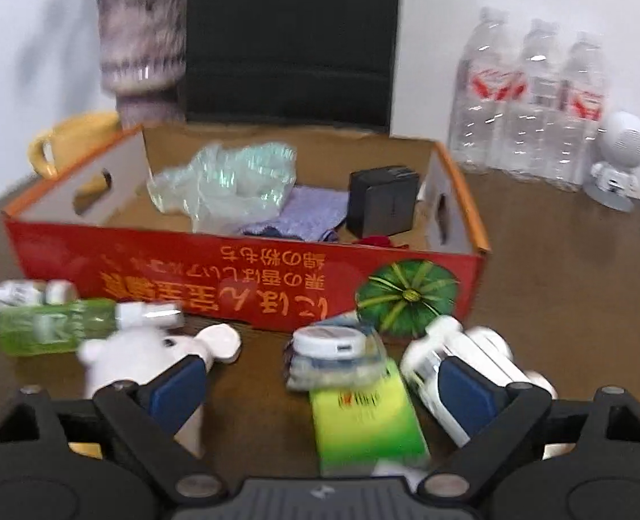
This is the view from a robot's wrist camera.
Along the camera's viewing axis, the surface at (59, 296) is 25cm out.
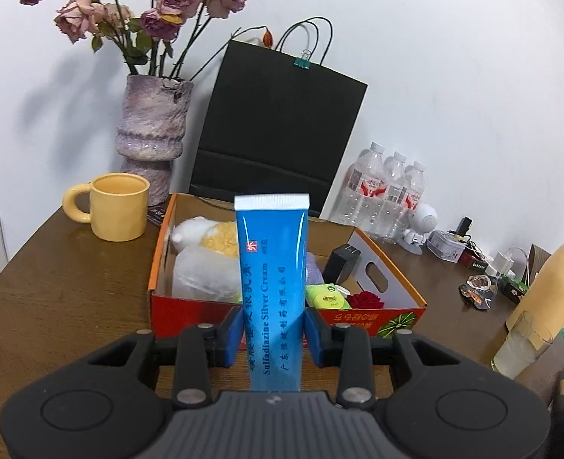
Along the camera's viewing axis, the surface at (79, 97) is 44cm out.
